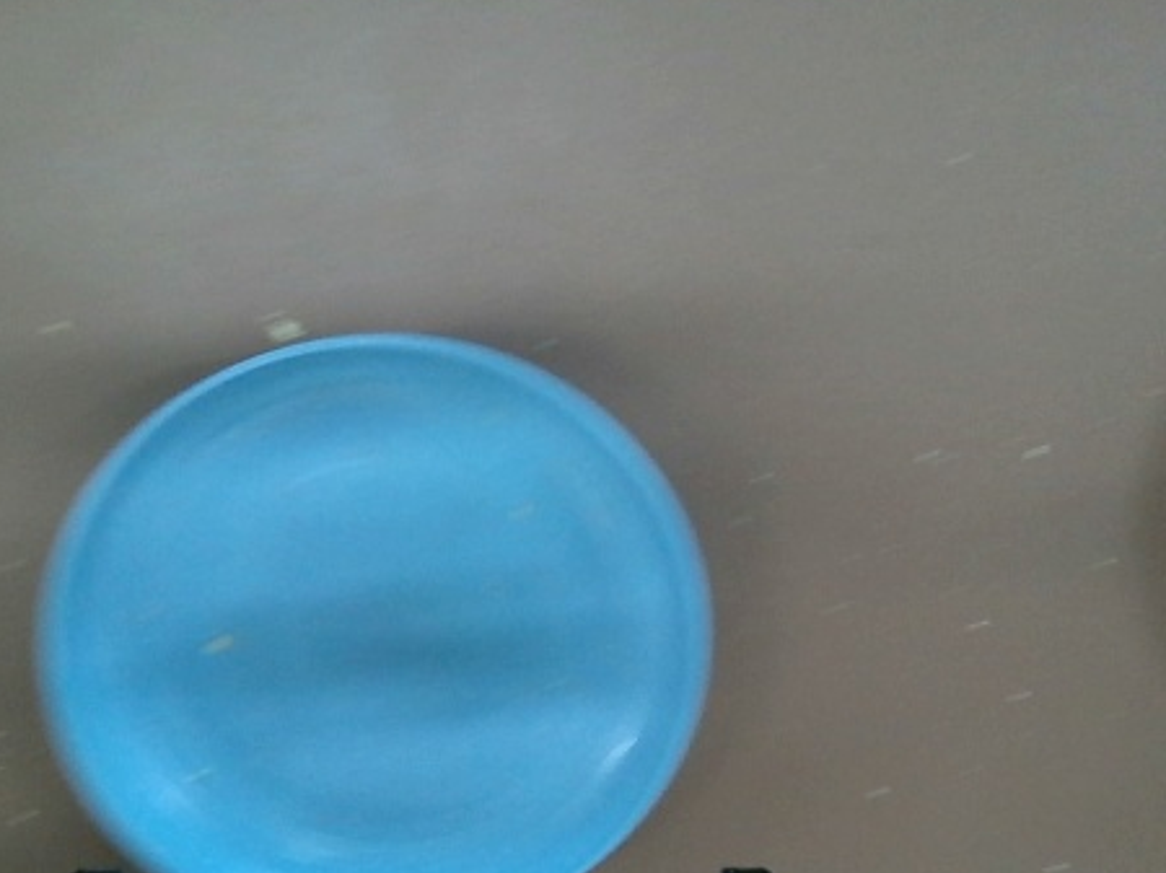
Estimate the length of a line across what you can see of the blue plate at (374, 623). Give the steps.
True size ~ 20.3 cm
Edges: (40, 639), (708, 639)
Size in pixels = 708 - 40 = 668 px
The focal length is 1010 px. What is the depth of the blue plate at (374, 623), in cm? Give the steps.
Depth = focal length * true size / size in pixels = 1010 * 20.3 / 668 = 30.7 cm
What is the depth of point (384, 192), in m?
0.298
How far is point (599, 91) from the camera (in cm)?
29.8
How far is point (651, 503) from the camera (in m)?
0.307
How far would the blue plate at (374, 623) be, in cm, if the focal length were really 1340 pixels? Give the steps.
Depth = focal length * true size / size in pixels = 1340 * 20.3 / 668 = 40.7 cm
